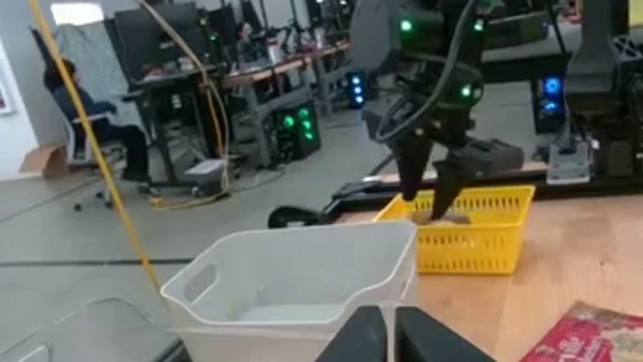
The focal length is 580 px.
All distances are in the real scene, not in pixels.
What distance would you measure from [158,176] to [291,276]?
4344 mm

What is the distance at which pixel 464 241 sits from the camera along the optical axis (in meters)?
0.517

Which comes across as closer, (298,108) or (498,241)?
(498,241)

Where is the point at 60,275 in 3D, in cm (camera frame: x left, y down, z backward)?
(148.5, 53.6, -327.7)

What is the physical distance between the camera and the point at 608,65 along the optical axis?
64.0 cm

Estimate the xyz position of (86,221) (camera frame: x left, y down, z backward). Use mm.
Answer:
(1719, 299, -4260)

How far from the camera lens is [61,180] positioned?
5594 mm

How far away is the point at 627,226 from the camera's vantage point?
1.905 ft

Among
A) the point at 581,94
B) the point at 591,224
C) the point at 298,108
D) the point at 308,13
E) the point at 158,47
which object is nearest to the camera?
the point at 591,224

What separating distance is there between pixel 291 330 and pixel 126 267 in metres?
3.003

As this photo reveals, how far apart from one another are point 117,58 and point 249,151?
3.928 ft

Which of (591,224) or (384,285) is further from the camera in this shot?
(591,224)

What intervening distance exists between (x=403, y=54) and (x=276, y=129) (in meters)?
4.346

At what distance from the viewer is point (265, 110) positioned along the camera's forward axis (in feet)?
15.288

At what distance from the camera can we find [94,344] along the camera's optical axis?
1.328 ft

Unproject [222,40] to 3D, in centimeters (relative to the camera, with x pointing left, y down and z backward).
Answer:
(77.6, -110.2, -468.3)

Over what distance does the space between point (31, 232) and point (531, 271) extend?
4437 mm

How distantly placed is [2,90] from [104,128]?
1734 millimetres

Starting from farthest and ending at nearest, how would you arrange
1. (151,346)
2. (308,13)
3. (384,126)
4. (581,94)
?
(308,13), (581,94), (384,126), (151,346)

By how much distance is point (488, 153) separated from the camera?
518mm

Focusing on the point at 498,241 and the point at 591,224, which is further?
the point at 591,224

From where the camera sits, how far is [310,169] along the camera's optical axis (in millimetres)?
4434

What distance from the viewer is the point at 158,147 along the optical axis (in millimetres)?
4471
